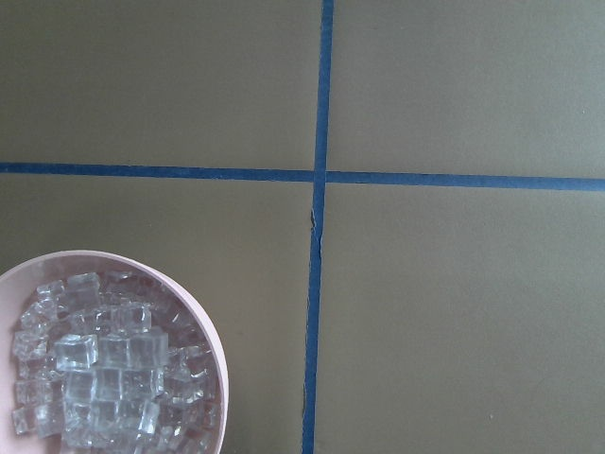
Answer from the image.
### how wide is the ice at column 77, row 352, more than 7 centimetres?
A) Yes
B) No
B

### Estimate how far from the lens the ice at column 77, row 352 is.
A) 33.2 centimetres
B) 21.9 centimetres
A

